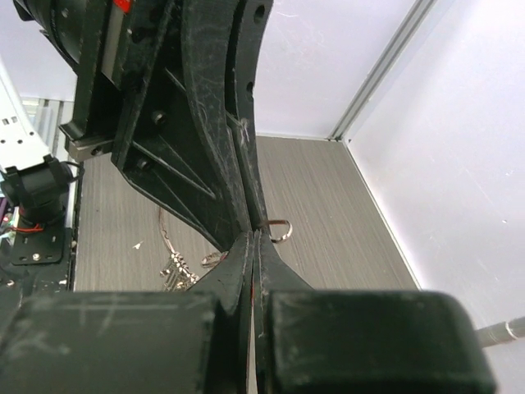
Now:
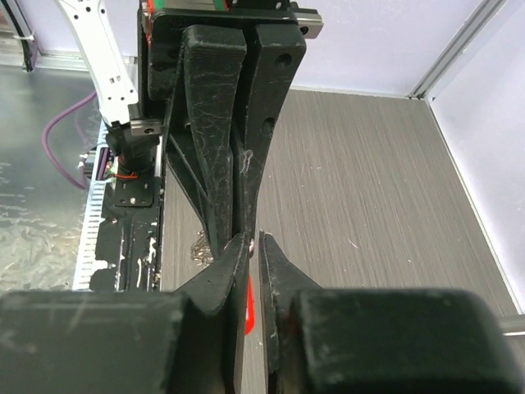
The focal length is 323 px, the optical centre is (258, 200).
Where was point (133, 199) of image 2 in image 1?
[36, 255]
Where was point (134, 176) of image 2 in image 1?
[39, 229]
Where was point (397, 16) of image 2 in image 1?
[310, 67]
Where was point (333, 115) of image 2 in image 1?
[259, 157]
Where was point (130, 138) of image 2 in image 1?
[32, 185]
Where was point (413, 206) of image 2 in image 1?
[341, 242]
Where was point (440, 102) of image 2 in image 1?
[356, 143]
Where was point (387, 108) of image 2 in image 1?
[309, 150]
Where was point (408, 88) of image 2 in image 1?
[327, 131]
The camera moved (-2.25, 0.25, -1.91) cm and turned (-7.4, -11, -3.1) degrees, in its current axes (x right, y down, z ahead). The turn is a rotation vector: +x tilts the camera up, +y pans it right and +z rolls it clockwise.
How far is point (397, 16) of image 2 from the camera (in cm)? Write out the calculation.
Same point in image 1: (310, 67)
Lens distortion: small
With the camera's turn undone = (310, 67) rotated by (7.4, 11, 3.1) degrees = (392, 11)
Shift in x = 392 - 397 = -5 px, too small to triangulate
Depth ~ 74.4 cm
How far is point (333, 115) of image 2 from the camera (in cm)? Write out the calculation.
Same point in image 1: (259, 157)
Lens distortion: small
With the camera's turn undone = (259, 157) rotated by (7.4, 11, 3.1) degrees = (326, 114)
Shift in x = 326 - 333 = -7 px, too small to triangulate
Depth ~ 81.9 cm
